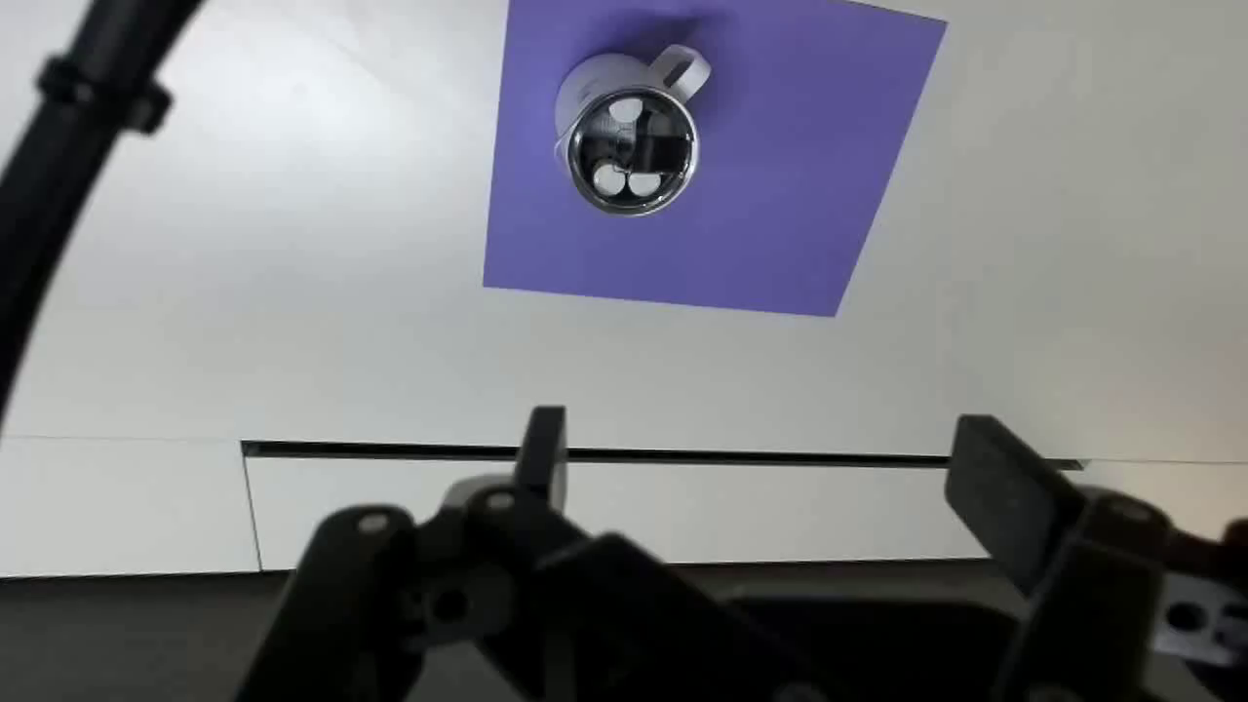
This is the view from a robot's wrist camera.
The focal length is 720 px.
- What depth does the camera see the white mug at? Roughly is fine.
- 43 centimeters
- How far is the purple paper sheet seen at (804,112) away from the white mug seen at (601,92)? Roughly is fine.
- 20 centimeters
